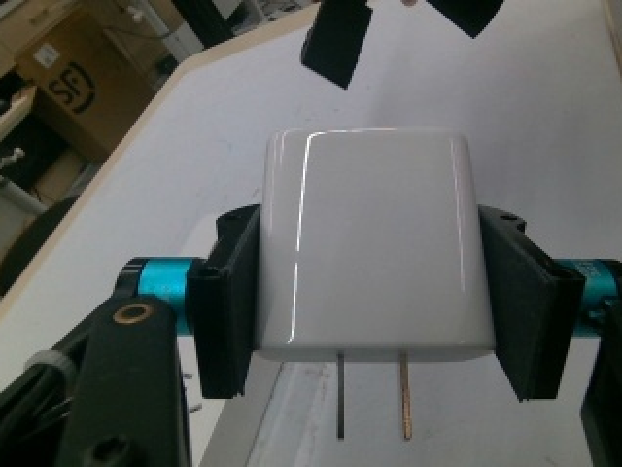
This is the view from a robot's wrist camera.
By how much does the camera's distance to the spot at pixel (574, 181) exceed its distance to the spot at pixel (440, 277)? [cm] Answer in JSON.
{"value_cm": 13.2}

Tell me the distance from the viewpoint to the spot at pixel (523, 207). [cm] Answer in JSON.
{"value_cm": 21.2}

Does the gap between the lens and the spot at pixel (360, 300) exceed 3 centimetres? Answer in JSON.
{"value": true}

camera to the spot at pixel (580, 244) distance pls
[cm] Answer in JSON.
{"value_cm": 18.6}

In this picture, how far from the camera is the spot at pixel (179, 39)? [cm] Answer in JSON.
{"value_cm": 216.6}

